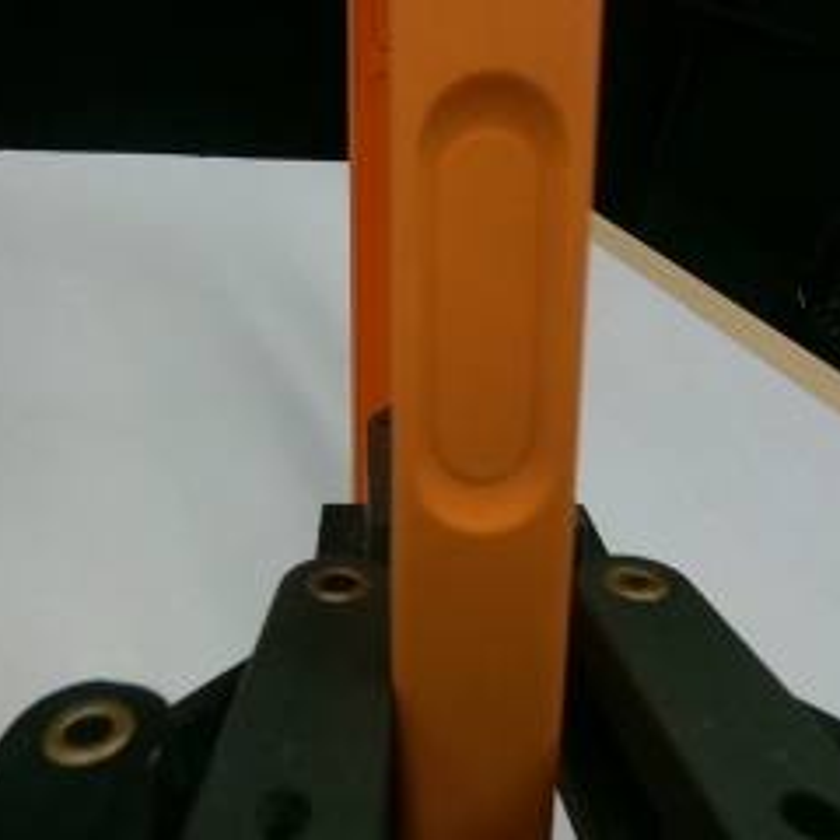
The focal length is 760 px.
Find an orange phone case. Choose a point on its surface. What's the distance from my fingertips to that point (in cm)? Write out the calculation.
Where the fingertips would meet: pixel (439, 463), depth ≈ 11.2 cm
Orange phone case: pixel (491, 57), depth ≈ 5.0 cm
Forward = object depth − fingertip depth = 5.0 − 11.2 = -6.2 cm
Right of the fingertips ≈ -0.1 cm
Down from the fingertips ≈ -3.0 cm
Straight-line distance = √(forward² + right² + down²) = √((-6.2)² + (-0.1)² + (-3.0)²) = 6.9 cm
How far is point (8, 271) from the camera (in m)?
0.351
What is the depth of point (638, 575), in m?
0.079
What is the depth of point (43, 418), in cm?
27.6
